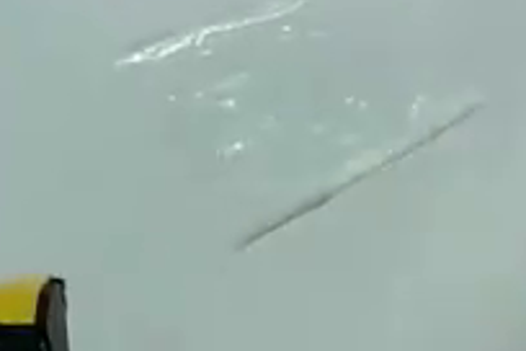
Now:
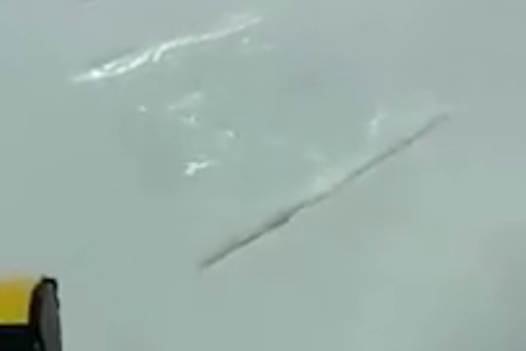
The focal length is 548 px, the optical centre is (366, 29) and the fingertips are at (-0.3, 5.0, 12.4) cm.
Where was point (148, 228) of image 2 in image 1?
[180, 212]
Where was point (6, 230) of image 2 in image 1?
[34, 217]
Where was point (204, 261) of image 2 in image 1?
[236, 245]
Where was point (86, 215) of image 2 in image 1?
[118, 200]
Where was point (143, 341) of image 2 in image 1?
[168, 326]
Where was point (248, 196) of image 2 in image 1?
[283, 180]
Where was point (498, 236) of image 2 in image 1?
out of view
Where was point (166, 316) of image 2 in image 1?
[194, 300]
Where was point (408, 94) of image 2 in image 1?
[447, 81]
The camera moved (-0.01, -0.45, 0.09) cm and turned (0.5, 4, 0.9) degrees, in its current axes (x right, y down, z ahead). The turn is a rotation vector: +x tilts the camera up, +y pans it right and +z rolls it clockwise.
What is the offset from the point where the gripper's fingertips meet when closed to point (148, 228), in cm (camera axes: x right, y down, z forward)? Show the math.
Same point in image 1: (180, 212)
Lens distortion: too large to triangulate
Depth by eye ≈ 25.4 cm
Right of the camera ≈ -11.3 cm
Down from the camera ≈ 10.2 cm
From the fingertips = (right, down, depth) - fingertips = (-11.3, 10.2, 25.4) - (-0.3, 5.0, 12.4) = (-11.0, 5.2, 13.0) cm
Would the fingertips close on that exact spot? no
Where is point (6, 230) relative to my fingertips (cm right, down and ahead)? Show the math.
Same point in image 1: (34, 217)
Lens distortion: too large to triangulate
Depth by eye ≈ 24.3 cm
Right of the camera ≈ -20.2 cm
Down from the camera ≈ 11.3 cm
From the fingertips = (right, down, depth) - fingertips = (-20.2, 11.3, 24.3) - (-0.3, 5.0, 12.4) = (-19.9, 6.3, 11.9) cm
Would the fingertips close on that exact spot? no
